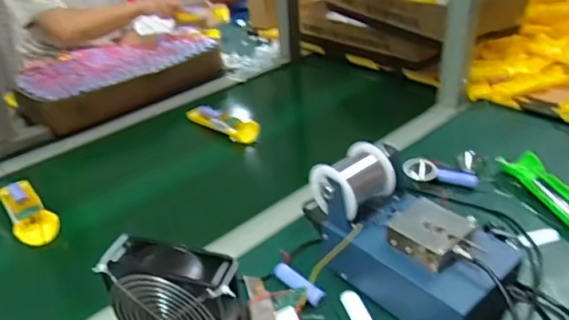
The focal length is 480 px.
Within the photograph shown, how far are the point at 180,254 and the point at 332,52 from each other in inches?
30.92

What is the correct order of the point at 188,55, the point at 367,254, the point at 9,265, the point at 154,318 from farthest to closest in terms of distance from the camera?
the point at 188,55, the point at 9,265, the point at 367,254, the point at 154,318

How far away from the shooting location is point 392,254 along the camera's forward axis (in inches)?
19.38

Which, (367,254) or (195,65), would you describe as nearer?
(367,254)

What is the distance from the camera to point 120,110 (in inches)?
36.46

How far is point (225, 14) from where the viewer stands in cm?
132.6

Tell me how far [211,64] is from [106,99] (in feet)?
0.845

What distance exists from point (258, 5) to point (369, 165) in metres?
0.896

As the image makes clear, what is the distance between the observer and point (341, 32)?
111.0 cm

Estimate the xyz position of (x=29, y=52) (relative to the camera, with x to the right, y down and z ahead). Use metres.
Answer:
(-0.756, -0.320, 1.430)

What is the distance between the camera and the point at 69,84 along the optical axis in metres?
0.918

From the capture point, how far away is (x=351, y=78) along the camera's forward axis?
1116 mm

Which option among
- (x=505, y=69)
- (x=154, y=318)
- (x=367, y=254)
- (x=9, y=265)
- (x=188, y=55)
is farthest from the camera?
(x=188, y=55)

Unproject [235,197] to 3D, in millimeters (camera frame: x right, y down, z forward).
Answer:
(-88, 67, 854)

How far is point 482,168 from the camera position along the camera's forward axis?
70.8 cm

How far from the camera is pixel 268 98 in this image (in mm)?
1281

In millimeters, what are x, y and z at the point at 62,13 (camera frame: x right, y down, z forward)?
(-617, -409, 1337)

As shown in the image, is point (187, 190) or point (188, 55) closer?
point (187, 190)

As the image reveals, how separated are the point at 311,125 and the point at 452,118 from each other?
430 millimetres

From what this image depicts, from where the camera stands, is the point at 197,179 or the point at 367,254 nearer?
the point at 367,254

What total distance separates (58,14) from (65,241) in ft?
2.507

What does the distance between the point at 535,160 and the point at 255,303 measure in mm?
459

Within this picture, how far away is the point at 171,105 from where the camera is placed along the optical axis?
955 millimetres
